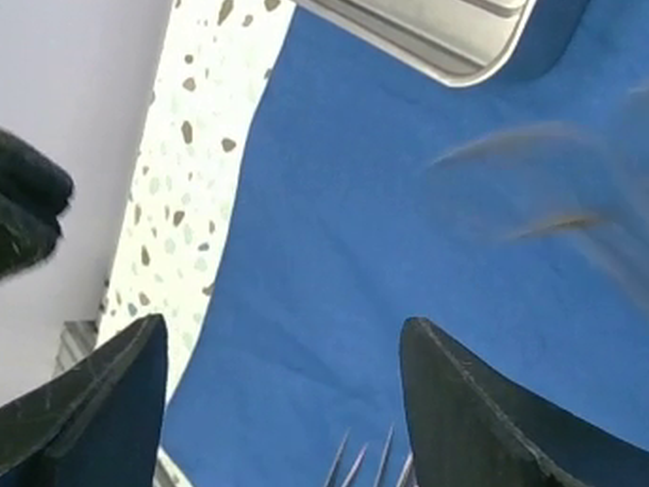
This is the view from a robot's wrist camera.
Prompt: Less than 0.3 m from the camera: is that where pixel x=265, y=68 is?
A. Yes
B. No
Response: B

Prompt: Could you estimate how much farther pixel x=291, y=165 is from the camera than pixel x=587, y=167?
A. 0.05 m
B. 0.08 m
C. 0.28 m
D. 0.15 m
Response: D

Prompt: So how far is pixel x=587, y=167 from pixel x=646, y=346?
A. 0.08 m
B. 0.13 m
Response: A

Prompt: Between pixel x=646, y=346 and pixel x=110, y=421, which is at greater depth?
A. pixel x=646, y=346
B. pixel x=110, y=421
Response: A

